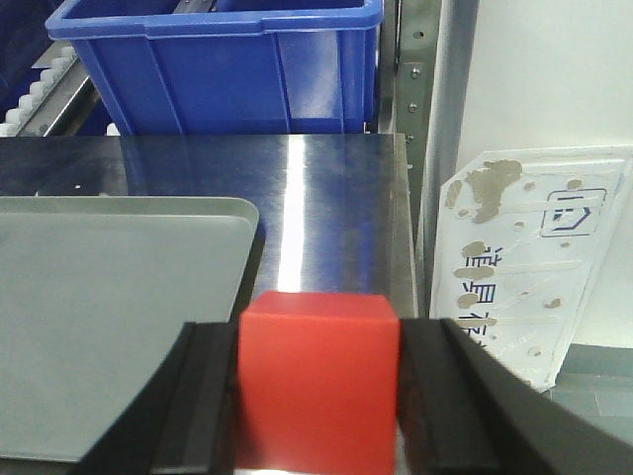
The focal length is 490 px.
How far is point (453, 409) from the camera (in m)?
0.090
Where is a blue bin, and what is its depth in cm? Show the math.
Location: (251, 66)
Edges: (87, 67), (375, 67)
Size in pixels = 375 - 87 = 288 px
Real size: about 31.3 cm
Distance from the camera = focal length * real size / size in pixels = 490 * 31.3 / 288 = 53.3 cm
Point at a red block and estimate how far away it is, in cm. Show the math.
Location: (317, 360)
Edges: (238, 381), (396, 386)
Size in pixels = sqrt((396 - 238)^2 + (386 - 381)^2) = 158 px
Real size: about 3.2 cm
Distance from the camera = focal length * real size / size in pixels = 490 * 3.2 / 158 = 9.9 cm
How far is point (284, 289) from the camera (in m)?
0.386
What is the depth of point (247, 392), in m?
0.100
